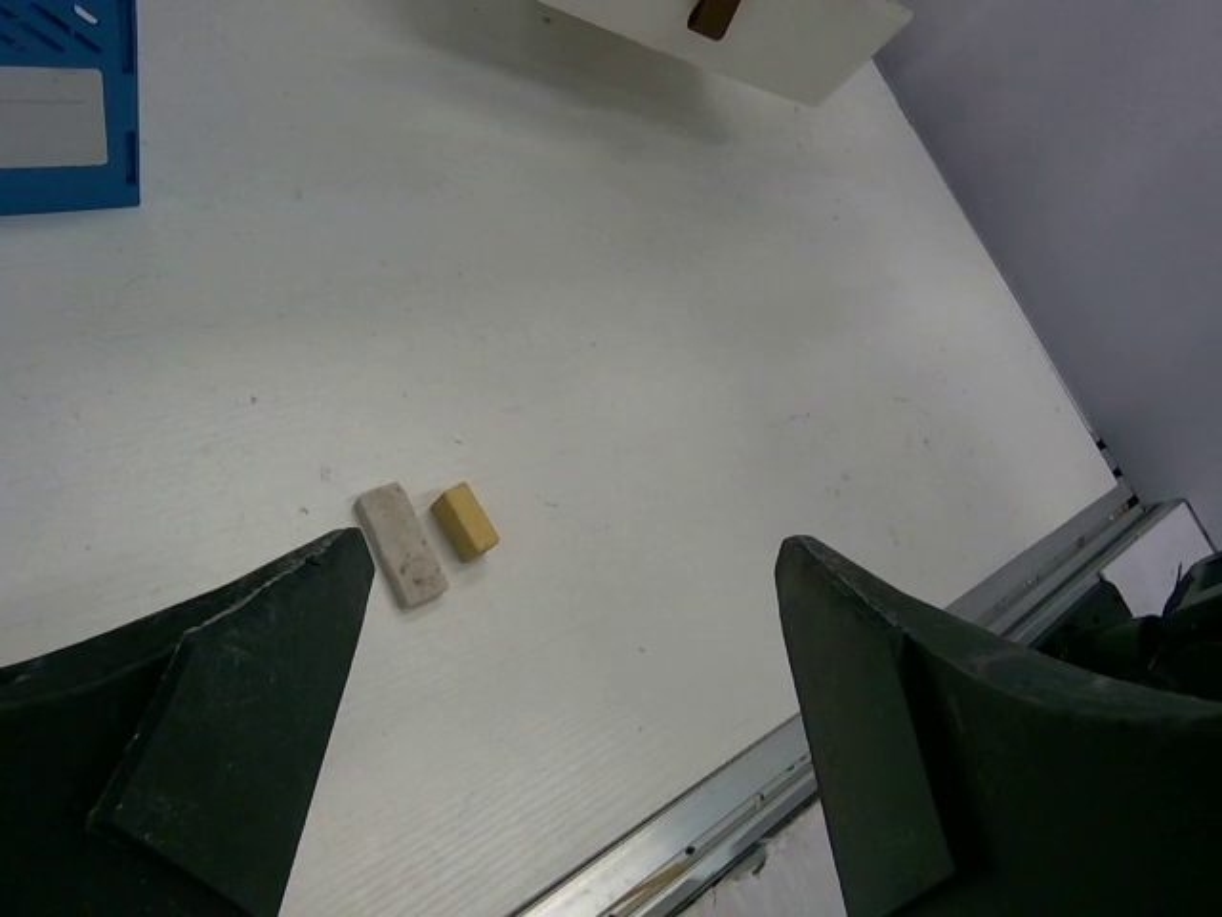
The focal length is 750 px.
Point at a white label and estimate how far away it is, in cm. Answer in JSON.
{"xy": [52, 113], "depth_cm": 27.9}
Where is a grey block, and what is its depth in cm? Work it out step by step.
Location: (392, 526)
Edge pixels: (374, 490), (427, 600)
Span in pixels = √((427 − 374)² + (600 − 490)²) = 122 px
Actual span ≈ 5.4 cm
Distance from the camera = focal length × actual span / span in pixels = 750 × 5.4 / 122 = 33.2 cm
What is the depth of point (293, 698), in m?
0.115
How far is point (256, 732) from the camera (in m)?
0.104
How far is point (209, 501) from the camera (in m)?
0.308
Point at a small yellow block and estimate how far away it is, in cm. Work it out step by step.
Location: (468, 530)
Edge pixels: (445, 491), (482, 553)
Span in pixels = √((482 − 445)² + (553 − 491)²) = 72 px
Actual span ≈ 3.3 cm
Distance from the camera = focal length × actual span / span in pixels = 750 × 3.3 / 72 = 34.4 cm
